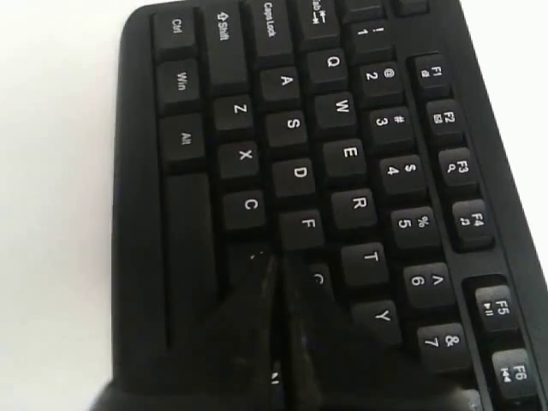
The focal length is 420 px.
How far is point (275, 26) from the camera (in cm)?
17.0
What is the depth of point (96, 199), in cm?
17.0
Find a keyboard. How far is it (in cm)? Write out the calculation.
Location: (322, 130)
Edges: (114, 205), (520, 205)
Apparent span = 520 − 114 = 406 px
Actual span ≈ 14.6 cm
Distance = focal length × actual span ÷ apparent span = 420 × 14.6 ÷ 406 = 15.1 cm
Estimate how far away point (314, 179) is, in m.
0.15
